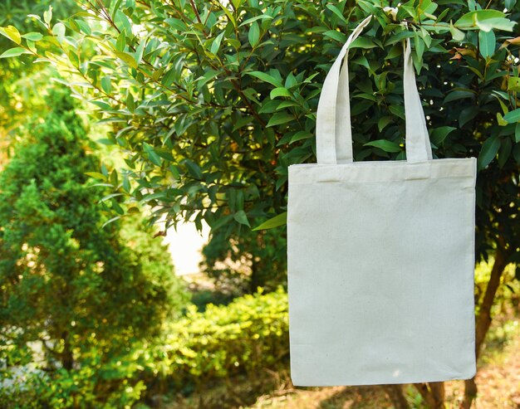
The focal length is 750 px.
### From this vantage point, how far off is the green leaf at pixel column 478, row 15? A rough figure will do. Tell me briefly.
Estimated at 1.2 meters.

### Give me the depth of the canvas tote bag at pixel column 380, row 254. A rough figure will do. Answer in a sentence.
It's about 1.3 meters away.

### Depth reading at the point at column 441, row 221? A rough figure will do. Answer in a sentence.
I'd estimate 1.3 meters.

